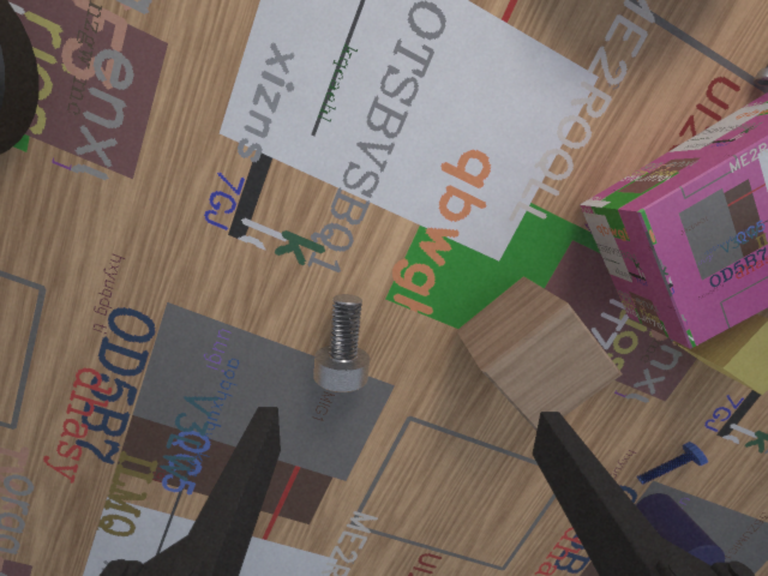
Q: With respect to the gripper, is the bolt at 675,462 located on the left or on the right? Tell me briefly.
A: Should be right.
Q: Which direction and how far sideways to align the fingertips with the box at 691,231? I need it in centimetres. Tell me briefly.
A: Should be 12.6 centimetres right.
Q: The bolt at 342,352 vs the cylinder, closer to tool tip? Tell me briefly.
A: closer: the bolt
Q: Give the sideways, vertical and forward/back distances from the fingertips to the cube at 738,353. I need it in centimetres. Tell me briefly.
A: I'd say 18.0 centimetres right, 0.9 centimetres up and 4.7 centimetres forward.
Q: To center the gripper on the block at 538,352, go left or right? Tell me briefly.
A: I'd say right.
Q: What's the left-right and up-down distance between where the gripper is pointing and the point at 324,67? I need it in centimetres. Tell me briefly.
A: 3.7 centimetres left and 14.8 centimetres up, roughly.
